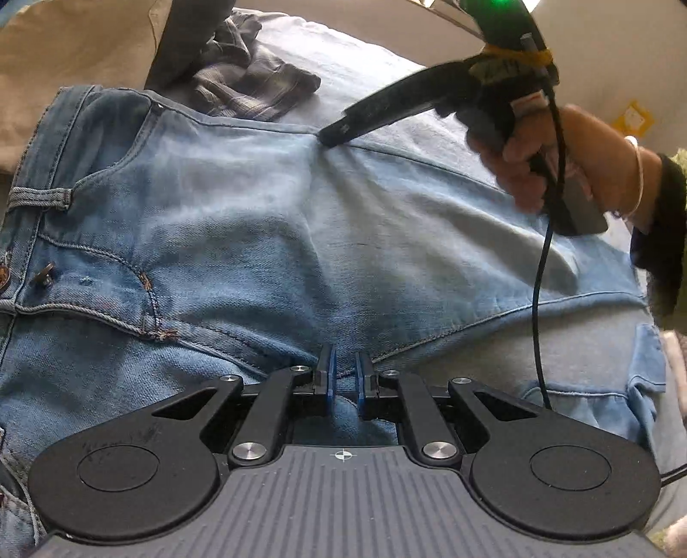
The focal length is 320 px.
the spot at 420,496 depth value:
4.8 centimetres
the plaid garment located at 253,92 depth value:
27.1 centimetres
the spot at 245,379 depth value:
12.0 centimetres
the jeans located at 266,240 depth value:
16.5 centimetres
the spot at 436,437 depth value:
6.5 centimetres
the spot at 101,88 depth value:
15.4 centimetres
